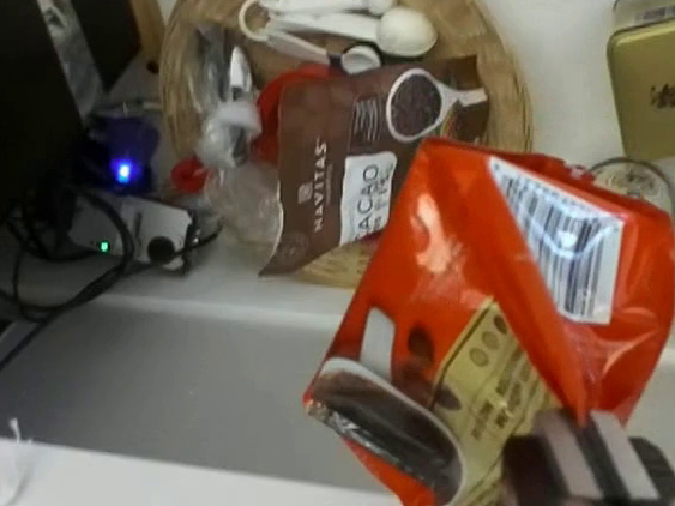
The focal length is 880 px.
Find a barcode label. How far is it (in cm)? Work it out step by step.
Location: (572, 232)
Edges: (530, 250), (608, 212)
Size in the image = sqrt((608 - 530)**2 + (250 - 212)**2) = 87 px
True size ~ 1.8 cm
Distance = focal length * true size / size in the image = 880 * 1.8 / 87 = 18.2 cm
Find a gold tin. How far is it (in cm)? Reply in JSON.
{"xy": [668, 36], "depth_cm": 53.9}
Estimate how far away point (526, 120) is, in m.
0.654
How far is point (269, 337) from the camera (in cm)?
73.5
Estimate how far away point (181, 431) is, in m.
0.664
